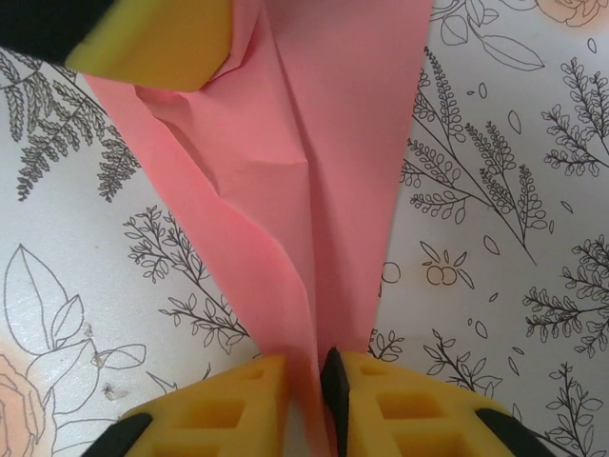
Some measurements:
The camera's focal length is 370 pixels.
1. How far must I push the gripper forward so the fingertips line up with the sheet at x=493, y=286?
1.7 centimetres
2. Am I to the right of the sheet at x=493, y=286, meaning I should slide left? Reply YES or NO.
NO
3. If the end effector wanted to touch the pink paper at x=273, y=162, how should it shift along each of its own axes?
1.0 centimetres to the left, 4.7 centimetres up and 2.4 centimetres forward
4. In this camera frame, is the sheet at x=493, y=286 above or below where the gripper is pointing, i.e. should it move up or down?
up
